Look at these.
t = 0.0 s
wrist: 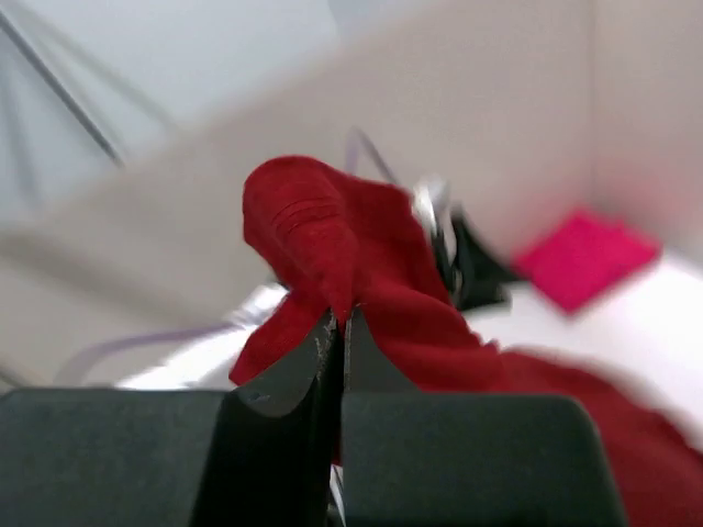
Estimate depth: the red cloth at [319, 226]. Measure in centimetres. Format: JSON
{"value_cm": 15.7}

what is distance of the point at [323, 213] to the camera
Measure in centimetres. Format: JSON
{"value_cm": 16.2}

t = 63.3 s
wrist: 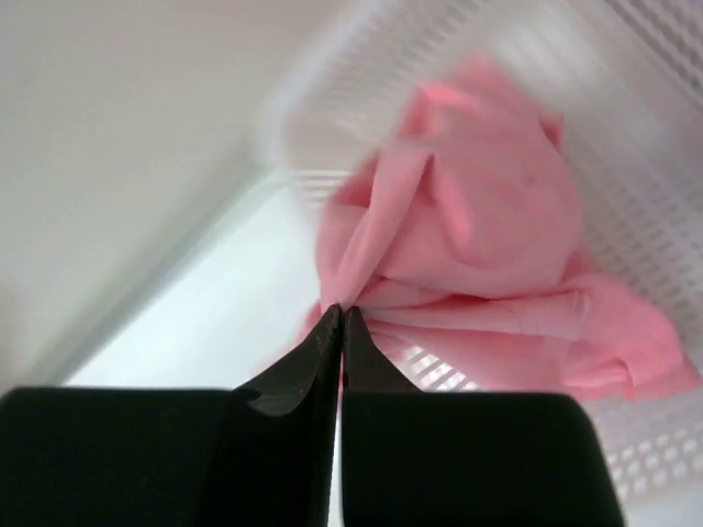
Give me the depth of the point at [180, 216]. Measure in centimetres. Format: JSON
{"value_cm": 47.0}

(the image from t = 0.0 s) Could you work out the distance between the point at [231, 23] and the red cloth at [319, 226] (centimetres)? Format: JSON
{"value_cm": 98.7}

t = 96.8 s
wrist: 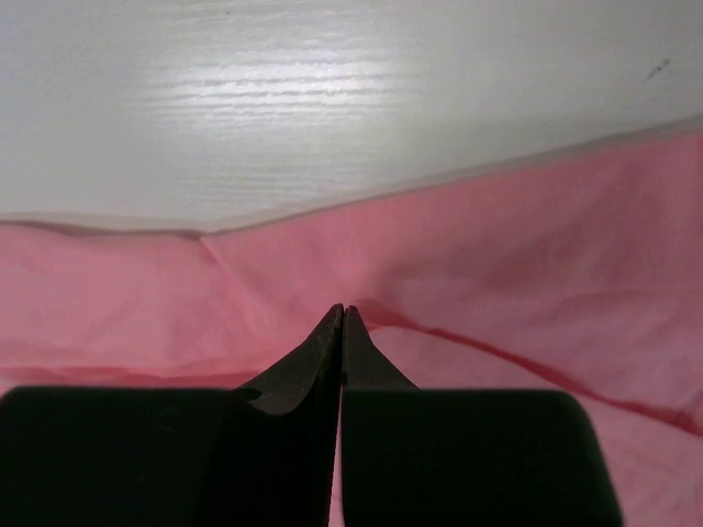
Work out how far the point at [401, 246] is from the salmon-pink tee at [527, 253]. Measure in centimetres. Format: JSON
{"value_cm": 4.6}

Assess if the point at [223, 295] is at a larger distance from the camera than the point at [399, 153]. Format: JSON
{"value": true}

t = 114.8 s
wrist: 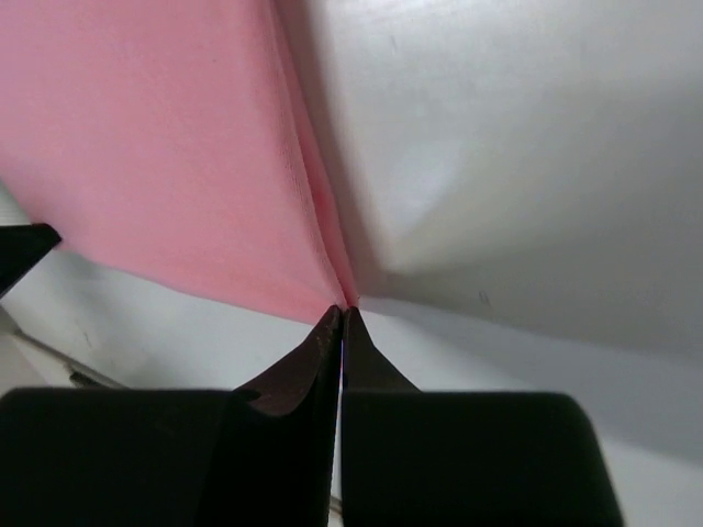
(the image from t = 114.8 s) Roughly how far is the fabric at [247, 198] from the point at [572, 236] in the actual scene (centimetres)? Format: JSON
{"value_cm": 10.9}

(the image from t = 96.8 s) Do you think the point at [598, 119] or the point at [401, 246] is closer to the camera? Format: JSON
{"value": "point at [598, 119]"}

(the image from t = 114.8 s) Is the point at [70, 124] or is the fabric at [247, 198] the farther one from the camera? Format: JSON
{"value": "point at [70, 124]"}

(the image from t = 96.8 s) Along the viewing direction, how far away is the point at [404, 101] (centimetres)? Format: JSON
{"value_cm": 14.4}

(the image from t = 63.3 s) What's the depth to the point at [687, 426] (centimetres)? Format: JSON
{"value_cm": 29.7}

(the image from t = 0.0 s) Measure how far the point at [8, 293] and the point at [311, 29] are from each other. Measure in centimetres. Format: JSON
{"value_cm": 82.4}

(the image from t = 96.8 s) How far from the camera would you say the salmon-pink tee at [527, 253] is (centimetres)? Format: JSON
{"value_cm": 15.6}

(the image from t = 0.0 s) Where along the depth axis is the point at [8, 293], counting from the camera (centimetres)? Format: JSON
{"value_cm": 56.7}

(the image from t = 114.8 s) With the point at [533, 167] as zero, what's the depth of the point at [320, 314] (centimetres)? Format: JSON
{"value_cm": 7.4}

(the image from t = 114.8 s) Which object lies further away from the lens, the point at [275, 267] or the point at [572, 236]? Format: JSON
{"value": "point at [275, 267]"}

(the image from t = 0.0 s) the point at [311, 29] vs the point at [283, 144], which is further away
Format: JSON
{"value": "point at [311, 29]"}

